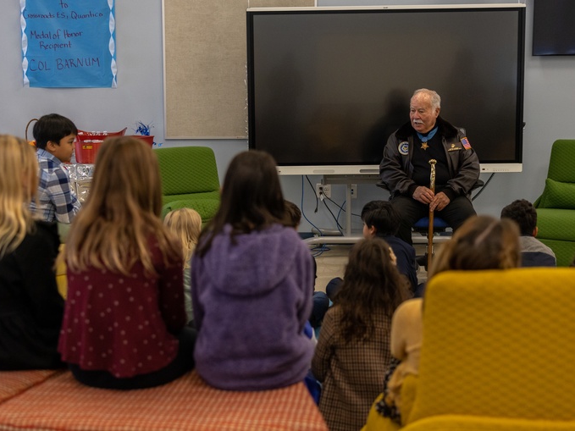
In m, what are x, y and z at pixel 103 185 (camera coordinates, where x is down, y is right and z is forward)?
(-0.08, -0.47, 2.06)

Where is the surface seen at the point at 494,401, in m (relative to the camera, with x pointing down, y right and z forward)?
(0.40, 0.44, 1.74)

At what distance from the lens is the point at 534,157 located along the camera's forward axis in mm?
5762

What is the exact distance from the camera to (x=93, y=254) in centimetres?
198

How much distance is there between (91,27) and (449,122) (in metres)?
2.58

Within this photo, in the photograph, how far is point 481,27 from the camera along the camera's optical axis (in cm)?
524

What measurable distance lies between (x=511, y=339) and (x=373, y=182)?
3.78 m

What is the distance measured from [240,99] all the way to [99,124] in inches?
41.5

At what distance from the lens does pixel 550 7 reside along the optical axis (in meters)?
5.52

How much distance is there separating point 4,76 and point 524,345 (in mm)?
5027

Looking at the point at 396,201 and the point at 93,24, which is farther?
the point at 93,24

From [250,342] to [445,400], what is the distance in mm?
521

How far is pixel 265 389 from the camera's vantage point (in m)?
2.10

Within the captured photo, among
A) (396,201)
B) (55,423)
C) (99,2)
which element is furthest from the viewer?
(99,2)

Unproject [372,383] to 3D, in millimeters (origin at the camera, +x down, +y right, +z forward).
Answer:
(507, 256, 2454)

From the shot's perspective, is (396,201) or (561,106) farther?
(561,106)

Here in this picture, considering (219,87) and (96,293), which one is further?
(219,87)

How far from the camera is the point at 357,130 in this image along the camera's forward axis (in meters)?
5.36

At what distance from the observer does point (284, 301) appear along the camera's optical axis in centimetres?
204

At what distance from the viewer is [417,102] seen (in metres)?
4.77

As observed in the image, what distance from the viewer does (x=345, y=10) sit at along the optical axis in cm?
526

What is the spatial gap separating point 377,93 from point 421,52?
1.27ft

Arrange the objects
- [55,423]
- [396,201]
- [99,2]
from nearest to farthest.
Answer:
[55,423], [396,201], [99,2]
